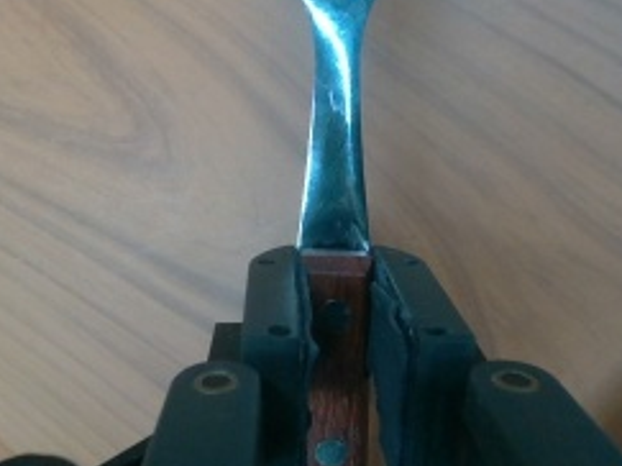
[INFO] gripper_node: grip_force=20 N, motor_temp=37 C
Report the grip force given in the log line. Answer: 20 N
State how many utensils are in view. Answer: There is one utensil in view.
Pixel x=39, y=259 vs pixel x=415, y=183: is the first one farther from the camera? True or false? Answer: true
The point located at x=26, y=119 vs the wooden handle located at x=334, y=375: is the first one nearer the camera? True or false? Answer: false
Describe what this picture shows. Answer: A dark robotic gripper is holding a utensil with a shiny metal shaft and a reddish-brown handle above a wood-grain surface.
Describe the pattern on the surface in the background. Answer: It has a wood-grain pattern of streaks and curving lines.
